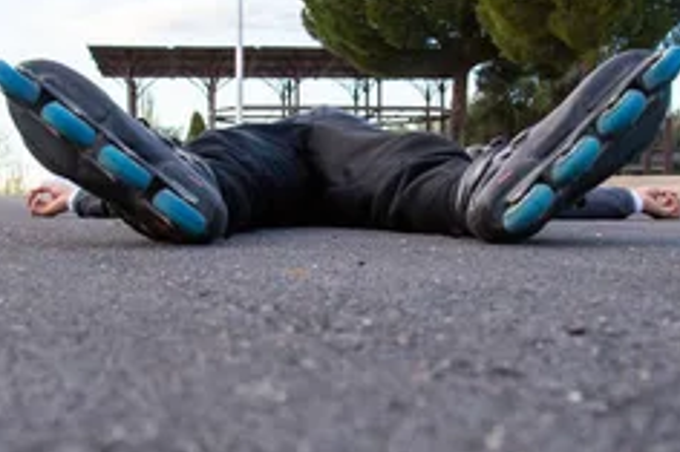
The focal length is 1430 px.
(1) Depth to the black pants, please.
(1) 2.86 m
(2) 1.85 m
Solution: 1
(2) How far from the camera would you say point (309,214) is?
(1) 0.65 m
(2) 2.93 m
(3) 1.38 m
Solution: 2
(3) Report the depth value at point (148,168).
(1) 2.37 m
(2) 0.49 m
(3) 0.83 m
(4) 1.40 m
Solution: 1
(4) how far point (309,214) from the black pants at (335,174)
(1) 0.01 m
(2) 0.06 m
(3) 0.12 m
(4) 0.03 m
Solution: 3
